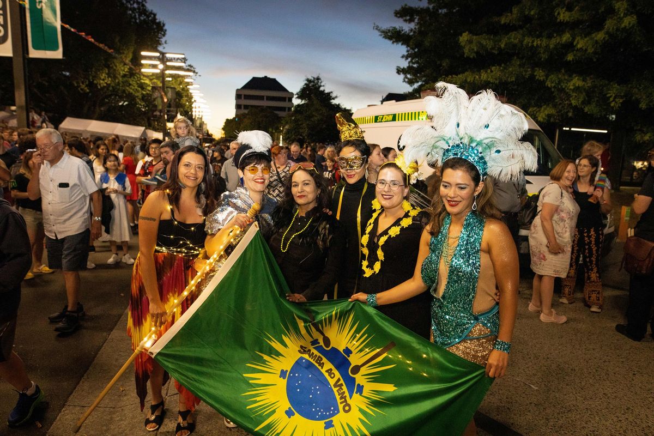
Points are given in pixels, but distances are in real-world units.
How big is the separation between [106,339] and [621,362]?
5.42m

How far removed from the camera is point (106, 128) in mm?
27562

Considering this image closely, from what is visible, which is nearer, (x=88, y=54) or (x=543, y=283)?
(x=543, y=283)

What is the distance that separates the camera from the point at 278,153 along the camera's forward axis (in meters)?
7.74

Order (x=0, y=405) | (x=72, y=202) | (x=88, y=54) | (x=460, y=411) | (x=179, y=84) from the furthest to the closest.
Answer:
(x=179, y=84)
(x=88, y=54)
(x=72, y=202)
(x=0, y=405)
(x=460, y=411)

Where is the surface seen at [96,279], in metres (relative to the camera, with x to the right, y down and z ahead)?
(-3.52, 0.94, 6.66)

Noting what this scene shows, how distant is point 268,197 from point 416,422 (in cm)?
212

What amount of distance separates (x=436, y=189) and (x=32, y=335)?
4.54 meters

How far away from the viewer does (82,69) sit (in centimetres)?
2886

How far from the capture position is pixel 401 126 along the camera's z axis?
8898 mm

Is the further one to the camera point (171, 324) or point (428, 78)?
point (428, 78)

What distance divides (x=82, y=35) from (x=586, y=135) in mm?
19017

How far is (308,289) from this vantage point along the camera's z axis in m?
3.21

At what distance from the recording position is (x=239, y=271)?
2.92 meters

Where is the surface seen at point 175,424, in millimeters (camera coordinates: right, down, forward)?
(-1152, 1575, 3314)

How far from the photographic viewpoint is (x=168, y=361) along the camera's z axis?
2.79 meters

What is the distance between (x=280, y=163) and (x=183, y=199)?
4569mm

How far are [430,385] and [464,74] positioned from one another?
13.5 m

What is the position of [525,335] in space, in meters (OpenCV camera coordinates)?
(2.28, 1.36, 5.00)

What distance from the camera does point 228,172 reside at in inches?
334

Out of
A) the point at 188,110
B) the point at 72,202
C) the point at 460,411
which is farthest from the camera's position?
the point at 188,110

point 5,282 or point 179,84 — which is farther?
point 179,84

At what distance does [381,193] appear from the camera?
10.0 ft
